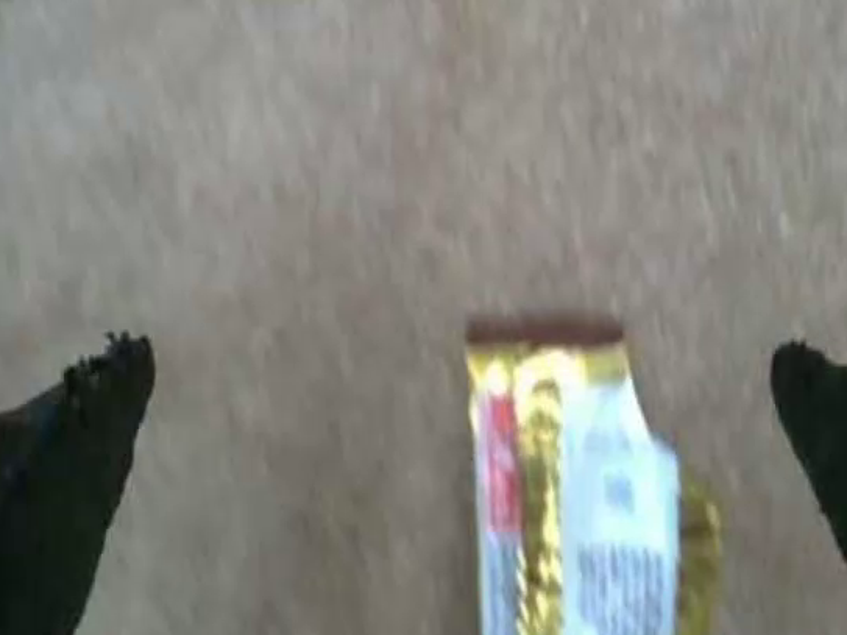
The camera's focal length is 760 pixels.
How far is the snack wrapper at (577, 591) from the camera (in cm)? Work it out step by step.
Physical span: about 7.3 cm
Opposite edges: (479, 585), (708, 599)
Span in the image = sqrt((708 - 479)^2 + (599 - 585)^2) = 229 px
Depth = focal length * physical span / span in the image = 760 * 7.3 / 229 = 24.2 cm
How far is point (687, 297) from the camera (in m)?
0.276
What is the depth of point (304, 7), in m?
0.365
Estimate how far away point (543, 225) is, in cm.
29.9
